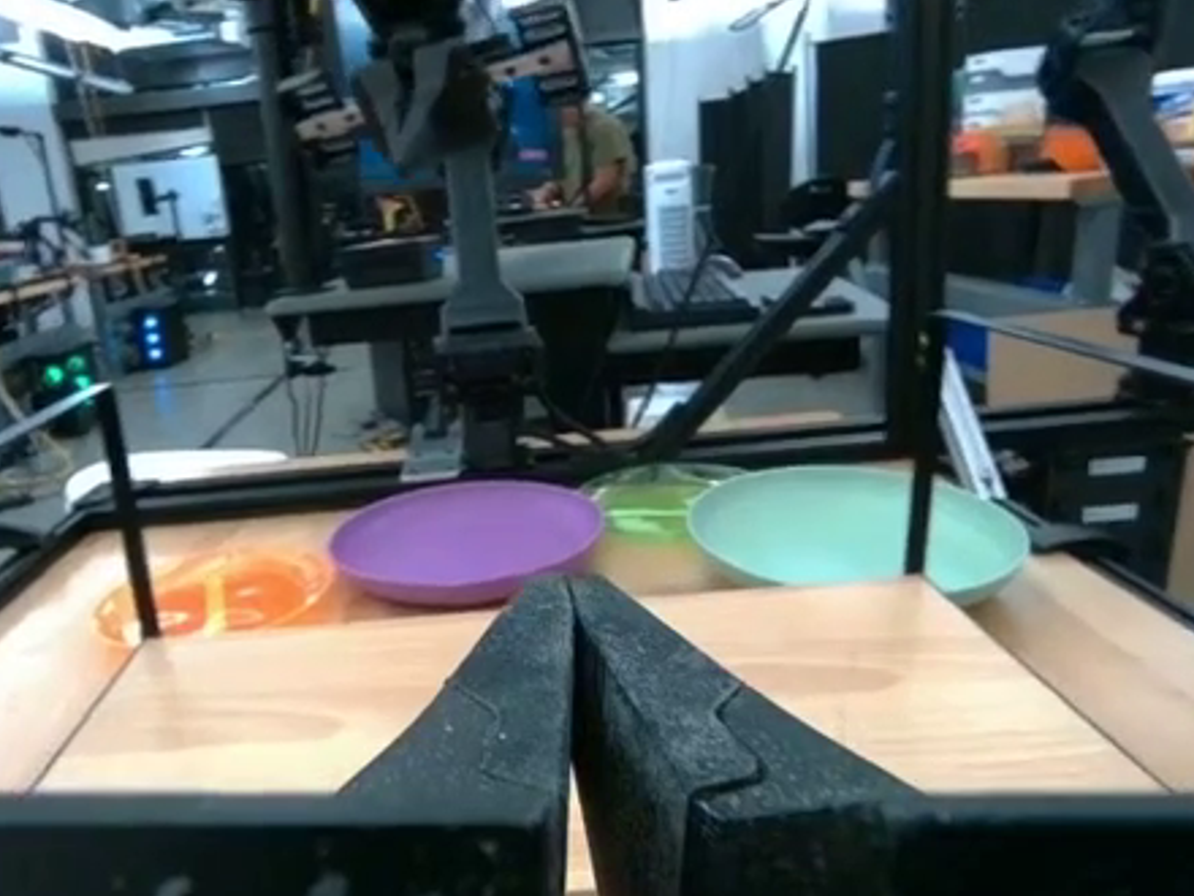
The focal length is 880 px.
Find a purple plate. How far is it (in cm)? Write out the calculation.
Position in the image: (446, 547)
Edges: (335, 562), (604, 524)
Apparent size = sqrt((604 - 335)^2 + (562 - 524)^2) = 272 px
Physical size: about 18.8 cm
Depth = focal length * physical size / apparent size = 880 * 18.8 / 272 = 60.8 cm
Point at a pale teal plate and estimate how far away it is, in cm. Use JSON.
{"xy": [796, 525], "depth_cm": 60.2}
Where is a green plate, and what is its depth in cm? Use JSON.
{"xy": [647, 495], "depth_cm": 71.0}
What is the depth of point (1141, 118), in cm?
75.1
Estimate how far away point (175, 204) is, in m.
4.572
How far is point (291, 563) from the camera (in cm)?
64.4
